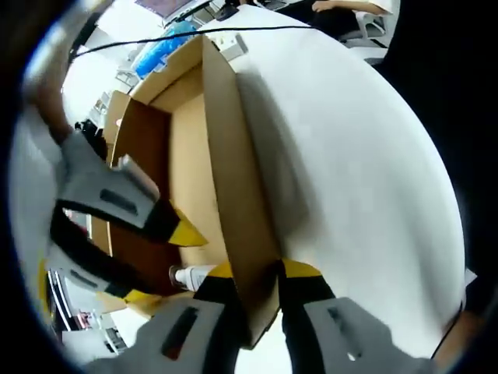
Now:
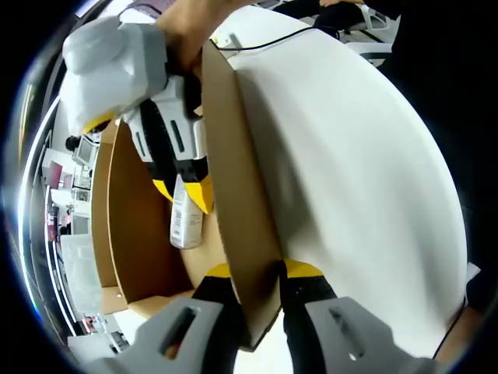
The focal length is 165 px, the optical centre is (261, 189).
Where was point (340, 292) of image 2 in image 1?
[338, 293]
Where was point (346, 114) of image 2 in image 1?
[350, 119]
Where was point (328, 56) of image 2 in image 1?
[333, 60]
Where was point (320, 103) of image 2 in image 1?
[325, 106]
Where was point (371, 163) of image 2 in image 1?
[374, 167]
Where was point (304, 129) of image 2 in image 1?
[308, 132]
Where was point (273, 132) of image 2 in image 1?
[277, 134]
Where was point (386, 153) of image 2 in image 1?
[388, 157]
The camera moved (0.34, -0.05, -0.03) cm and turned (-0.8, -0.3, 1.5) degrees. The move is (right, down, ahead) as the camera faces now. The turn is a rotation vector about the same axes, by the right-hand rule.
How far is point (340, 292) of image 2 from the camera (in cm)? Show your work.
Match in image 1: (338, 293)
Lens distortion: too large to triangulate
Estimated depth ≈ 11.6 cm
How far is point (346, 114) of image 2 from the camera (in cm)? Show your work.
Match in image 1: (350, 119)
Lens distortion: too large to triangulate
Estimated depth ≈ 13.6 cm
